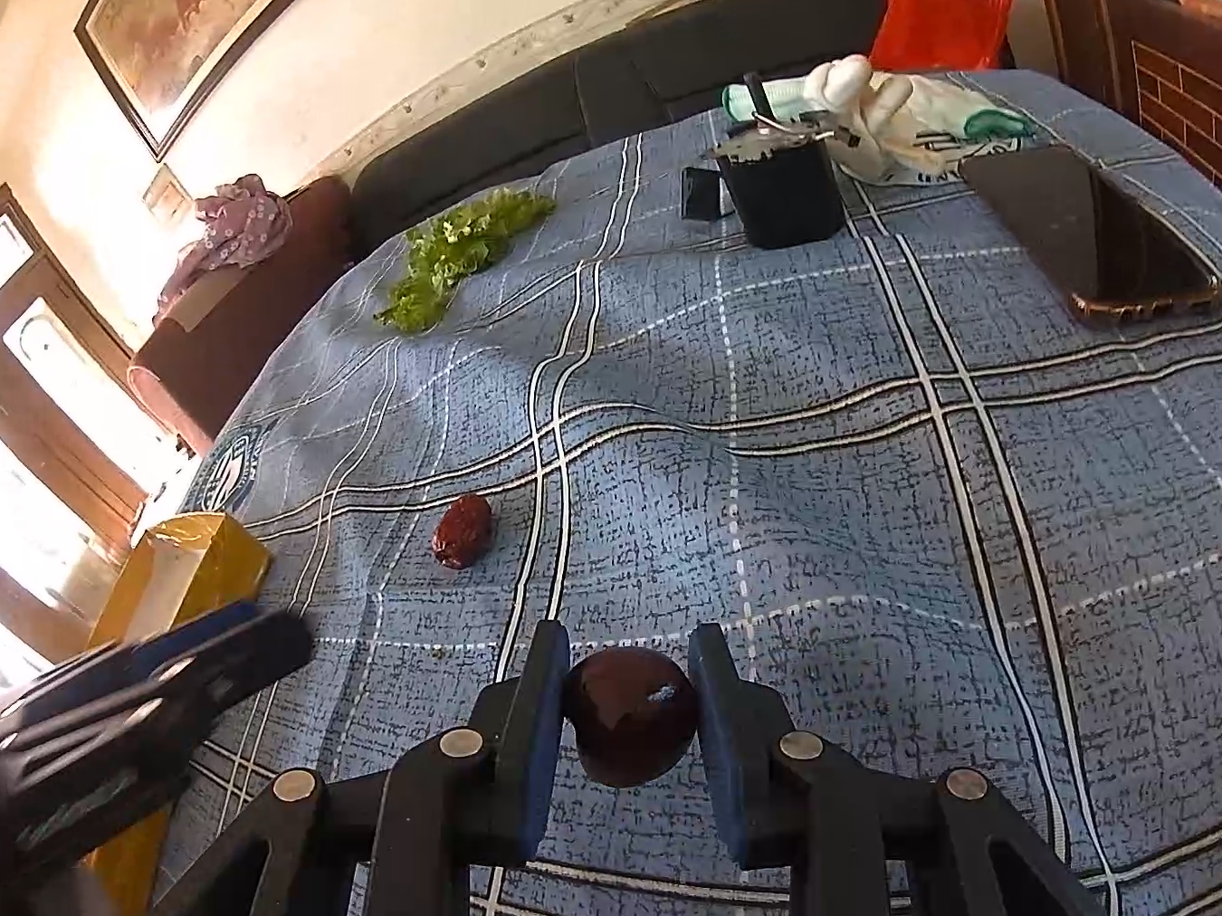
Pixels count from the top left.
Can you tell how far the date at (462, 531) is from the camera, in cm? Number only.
20.7
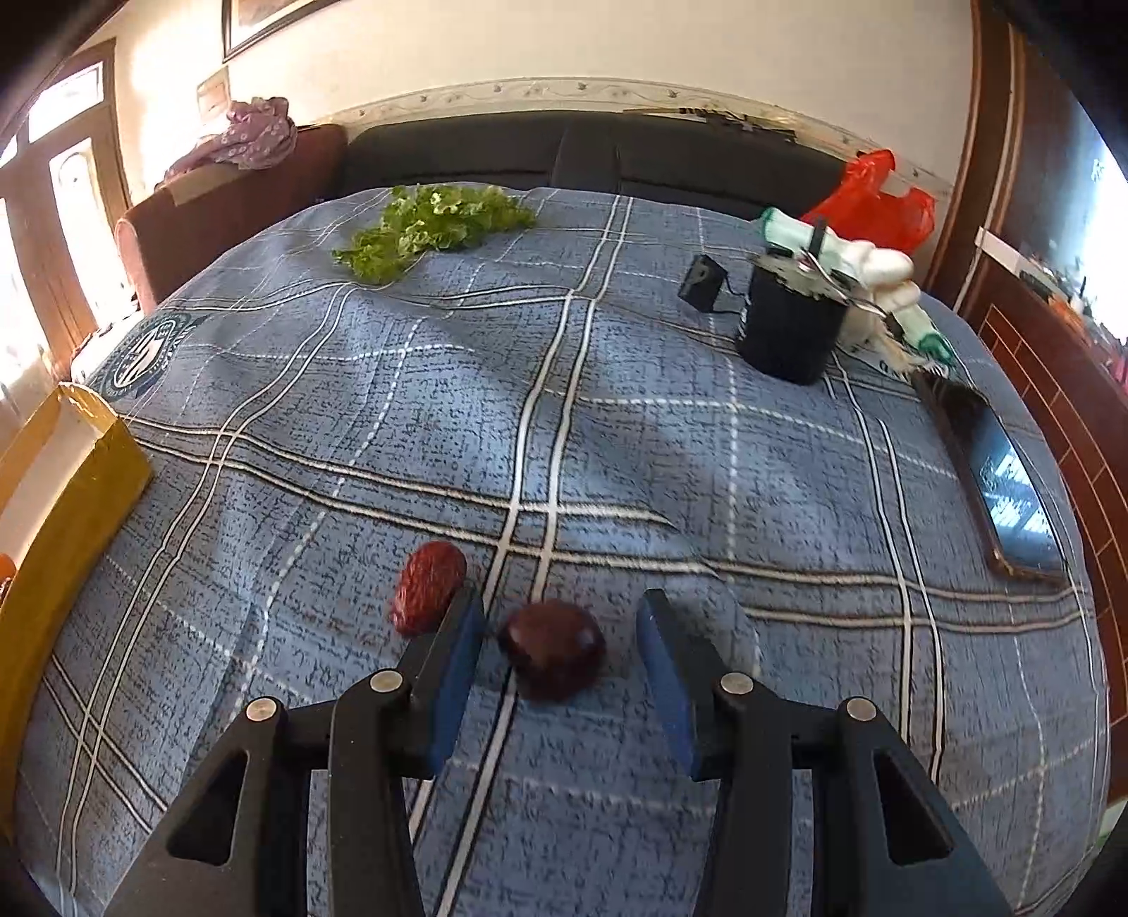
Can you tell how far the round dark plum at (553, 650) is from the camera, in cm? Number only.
10.3
